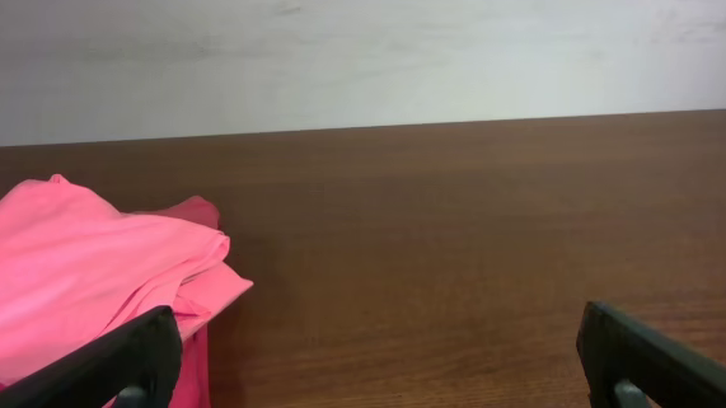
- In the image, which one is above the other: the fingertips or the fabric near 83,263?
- the fabric near 83,263
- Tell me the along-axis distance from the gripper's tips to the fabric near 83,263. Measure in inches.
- 5.6 in
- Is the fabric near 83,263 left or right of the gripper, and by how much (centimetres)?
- 19.3 cm to the left
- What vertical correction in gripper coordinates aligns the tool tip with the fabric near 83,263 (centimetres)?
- 9.3 cm down
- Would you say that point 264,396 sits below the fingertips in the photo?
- yes
